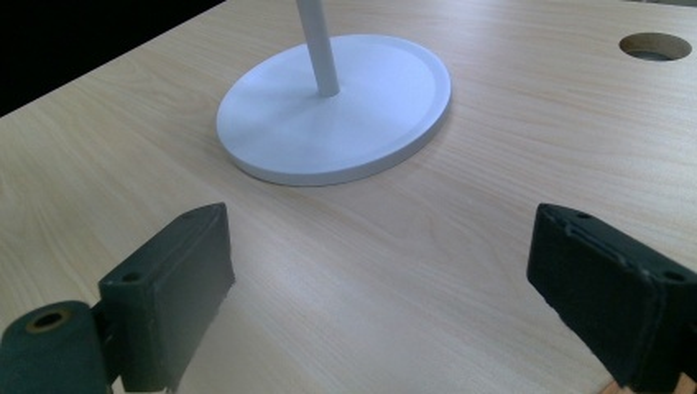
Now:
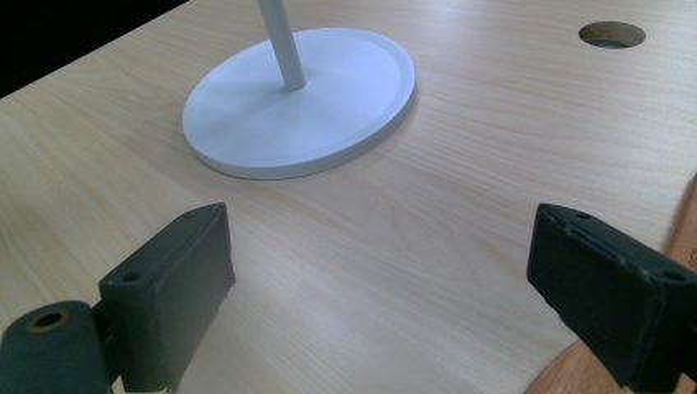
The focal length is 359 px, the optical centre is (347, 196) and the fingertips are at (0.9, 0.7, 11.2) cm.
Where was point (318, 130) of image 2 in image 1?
[353, 138]
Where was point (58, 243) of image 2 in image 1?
[96, 243]
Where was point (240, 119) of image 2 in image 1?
[275, 125]
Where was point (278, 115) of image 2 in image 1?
[313, 122]
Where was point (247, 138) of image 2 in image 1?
[281, 145]
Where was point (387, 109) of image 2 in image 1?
[422, 118]
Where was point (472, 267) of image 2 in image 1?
[514, 284]
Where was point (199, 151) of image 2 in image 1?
[235, 156]
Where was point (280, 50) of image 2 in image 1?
[315, 54]
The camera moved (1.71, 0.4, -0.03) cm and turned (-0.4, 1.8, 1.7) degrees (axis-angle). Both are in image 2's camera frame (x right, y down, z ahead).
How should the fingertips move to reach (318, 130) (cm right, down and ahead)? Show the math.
In image 1: (353, 138)
Lens distortion: small
Corrected for the turn = (353, 138) rotated by (0.4, -1.8, -1.7) degrees = (340, 135)
Parallax in x = 340 - 318 = 22 px
Pixels from centre = 340 - 347 = -7 px
Depth = (focal length × move right - pixels from centre × move ahead) / parallax = (359 × 1.71 - (-7) × (-0.03)) / 22 = (613.89 - 0.21) / 22 = 613.68 / 22 = 27.9 cm
Right of the camera = (x - centre x) × depth / focal length = (318 - 347) × 27.9 / 359 = -2.3 cm
Down from the camera = (y - centre y) × depth / focal length = (130 - 196) × 27.9 / 359 = -5.1 cm
From the fingertips = (right, down, depth) - fingertips = (-2.3, -5.1, 27.9) - (0.9, 0.7, 11.2) = (-3.2, -5.8, 16.7) cm
If I closed now, would that point be between the fingertips? no
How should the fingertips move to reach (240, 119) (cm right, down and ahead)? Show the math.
In image 1: (275, 125)
Lens distortion: small
Corrected for the turn = (275, 125) rotated by (0.4, -1.8, -1.7) degrees = (261, 124)
Parallax in x = 261 - 240 = 21 px
Pixels from centre = 261 - 347 = -86 px
Depth = (focal length × move right - pixels from centre × move ahead) / parallax = (359 × 1.71 - (-86) × (-0.03)) / 21 = (613.89 - 2.58) / 21 = 611.31 / 21 = 29.1 cm
Right of the camera = (x - centre x) × depth / focal length = (240 - 347) × 29.1 / 359 = -8.7 cm
Down from the camera = (y - centre y) × depth / focal length = (119 - 196) × 29.1 / 359 = -6.2 cm
From the fingertips = (right, down, depth) - fingertips = (-8.7, -6.2, 29.1) - (0.9, 0.7, 11.2) = (-9.6, -6.9, 17.9) cm
If I closed now, would that point be between the fingertips? no
